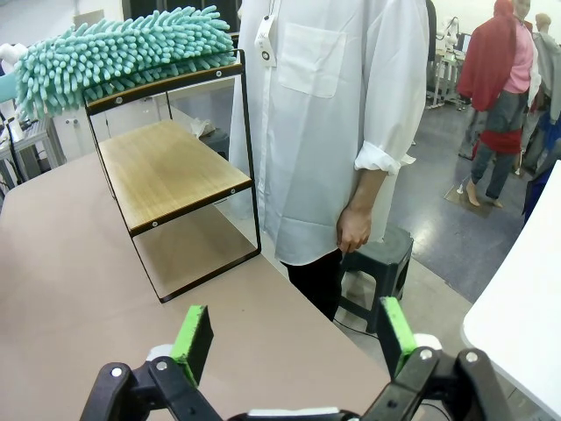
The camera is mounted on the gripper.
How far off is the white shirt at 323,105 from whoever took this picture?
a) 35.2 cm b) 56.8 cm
b)
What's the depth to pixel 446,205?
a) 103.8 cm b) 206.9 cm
b)
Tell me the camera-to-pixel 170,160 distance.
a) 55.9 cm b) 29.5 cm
a)
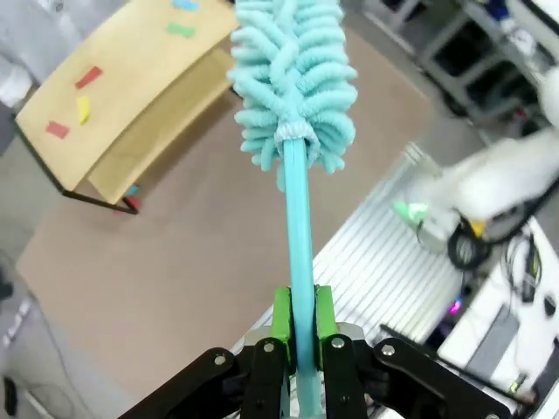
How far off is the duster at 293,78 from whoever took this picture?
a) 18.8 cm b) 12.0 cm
b)
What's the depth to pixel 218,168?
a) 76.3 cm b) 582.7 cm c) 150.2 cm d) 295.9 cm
a)
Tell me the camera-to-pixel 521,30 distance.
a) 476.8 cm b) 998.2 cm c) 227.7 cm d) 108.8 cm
d)
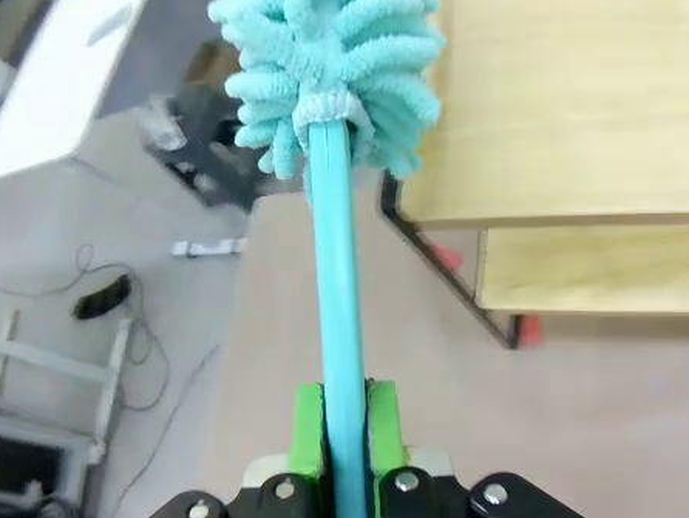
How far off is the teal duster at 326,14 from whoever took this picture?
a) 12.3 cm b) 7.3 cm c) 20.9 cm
a)
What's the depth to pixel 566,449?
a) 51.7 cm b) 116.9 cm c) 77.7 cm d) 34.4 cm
a)
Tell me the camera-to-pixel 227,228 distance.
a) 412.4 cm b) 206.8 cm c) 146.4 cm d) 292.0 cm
b)
